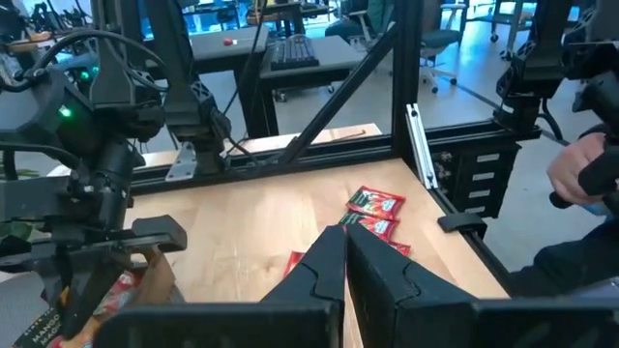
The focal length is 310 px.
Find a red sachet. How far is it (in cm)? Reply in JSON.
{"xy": [372, 202], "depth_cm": 47.8}
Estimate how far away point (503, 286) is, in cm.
33.9
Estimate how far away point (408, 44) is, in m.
0.49
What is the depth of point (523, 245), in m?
1.42
